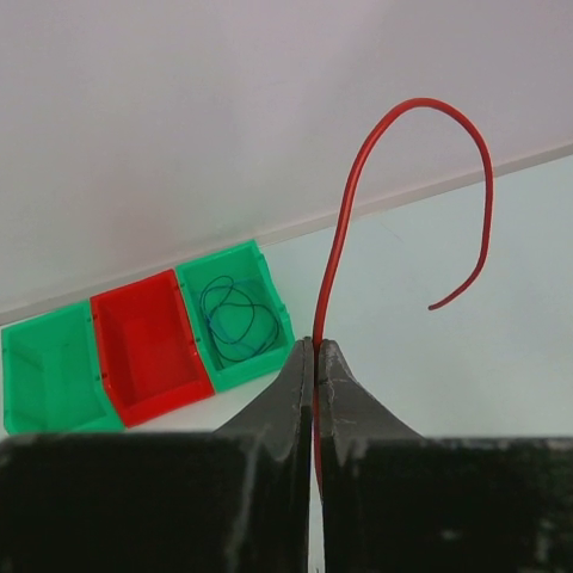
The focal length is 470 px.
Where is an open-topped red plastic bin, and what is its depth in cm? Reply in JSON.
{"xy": [153, 369], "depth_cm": 66.1}
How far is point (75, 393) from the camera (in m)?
0.650
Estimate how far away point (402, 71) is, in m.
0.602
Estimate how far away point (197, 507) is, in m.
0.031
